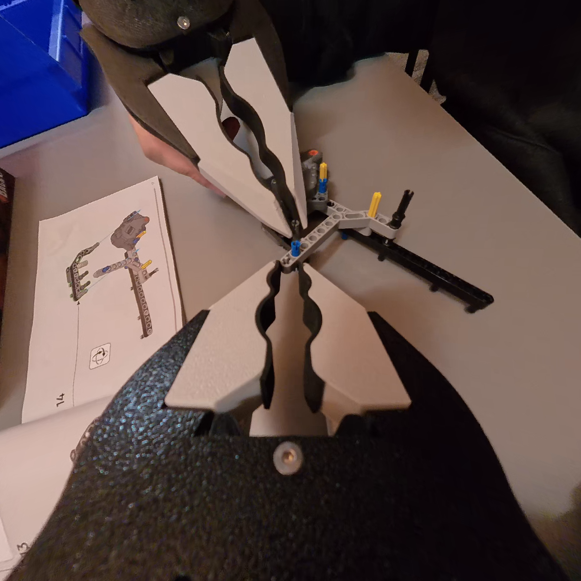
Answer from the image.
Input: Which one is farther, camera-wise: the point at (295, 255) or the point at (365, 26)?
Output: the point at (365, 26)
Input: Which one is farther, camera-wise: the point at (241, 44) or the point at (457, 81)?
Output: the point at (457, 81)
Input: How far from the point at (49, 205) is the point at (241, 44)?
Output: about 10.2in
Input: Can you estimate how far the point at (457, 81) is from the point at (365, 26)?
Output: about 4.0in
Input: Estimate the camera's range to the point at (34, 283).
Output: about 8.7in
Input: Give the depth of the point at (49, 205) relative to the camera.
Output: about 9.9in
